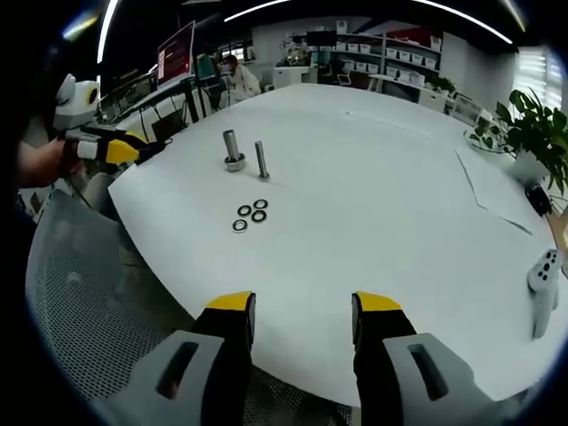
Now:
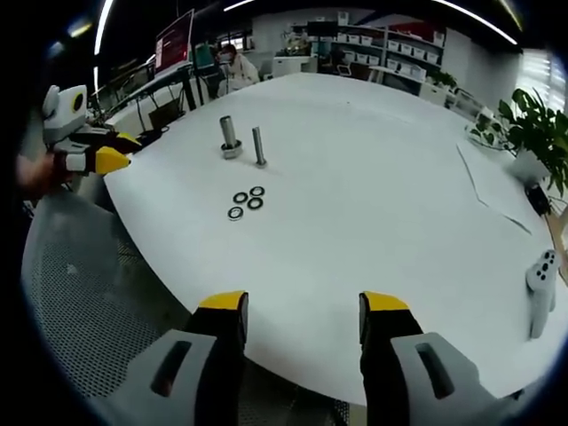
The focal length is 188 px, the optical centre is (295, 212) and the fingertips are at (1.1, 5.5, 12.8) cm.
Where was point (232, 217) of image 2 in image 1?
[237, 229]
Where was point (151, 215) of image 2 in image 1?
[156, 225]
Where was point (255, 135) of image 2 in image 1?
[257, 149]
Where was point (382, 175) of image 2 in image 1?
[382, 185]
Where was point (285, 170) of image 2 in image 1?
[287, 182]
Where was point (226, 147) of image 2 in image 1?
[230, 160]
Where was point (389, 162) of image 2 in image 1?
[389, 172]
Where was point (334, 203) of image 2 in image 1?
[335, 214]
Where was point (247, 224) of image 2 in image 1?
[250, 236]
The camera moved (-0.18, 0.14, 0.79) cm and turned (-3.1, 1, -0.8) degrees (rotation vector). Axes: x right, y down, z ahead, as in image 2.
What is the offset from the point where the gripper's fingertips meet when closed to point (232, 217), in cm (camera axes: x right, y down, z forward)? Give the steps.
Match in image 1: (237, 229)
Lens distortion: small
Without the rotation = (237, 229) rotated by (3.1, -1, 0.8) degrees = (233, 218)
Shift in x = 233 - 232 = 1 px, too small to triangulate
Depth ≈ 20.7 cm
Right of the camera ≈ -7.2 cm
Down from the camera ≈ 0.5 cm
Offset = (right, down, depth) - fingertips = (-7.2, 0.5, 20.7) - (1.1, 5.5, 12.8) = (-8.3, -5.0, 7.9) cm
Is that point where the fingertips would close? no
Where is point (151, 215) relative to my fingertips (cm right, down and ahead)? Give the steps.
Match in image 1: (156, 225)
Lens distortion: too large to triangulate
Depth ≈ 21.3 cm
Right of the camera ≈ -20.9 cm
Down from the camera ≈ 0.4 cm
Offset = (right, down, depth) - fingertips = (-20.9, 0.4, 21.3) - (1.1, 5.5, 12.8) = (-22.0, -5.1, 8.5) cm
Is that point where the fingertips would close? no
